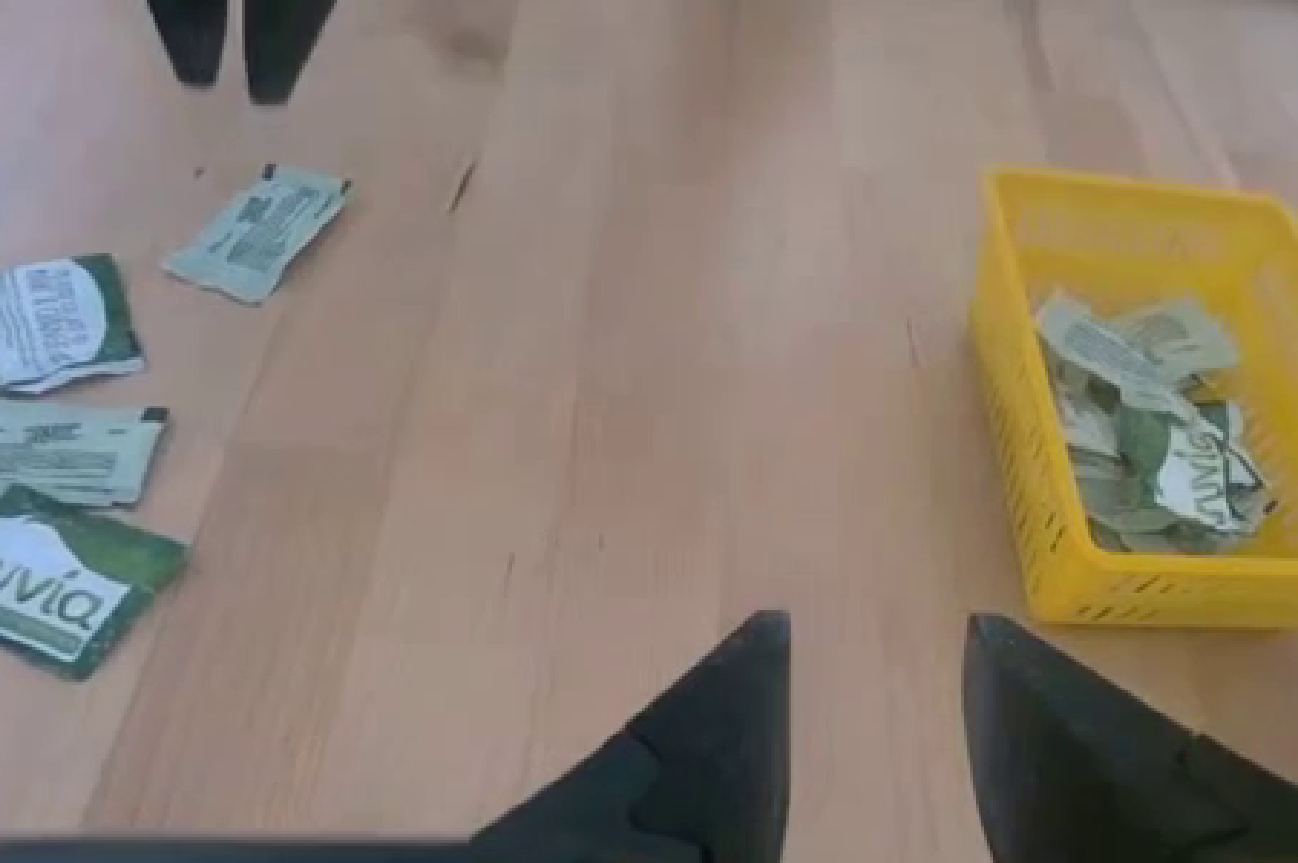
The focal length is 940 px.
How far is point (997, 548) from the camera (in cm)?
28.6
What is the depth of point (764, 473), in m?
0.288
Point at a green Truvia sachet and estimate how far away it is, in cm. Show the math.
Position in the image: (47, 576)
Opposite edges: (12, 648), (70, 507)
Span in the image = √((70 - 12)² + (648 - 507)²) = 152 px
Actual span ≈ 3.8 cm
Distance from the camera = focal length × actual span / span in the image = 940 × 3.8 / 152 = 23.5 cm
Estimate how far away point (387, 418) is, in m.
0.277
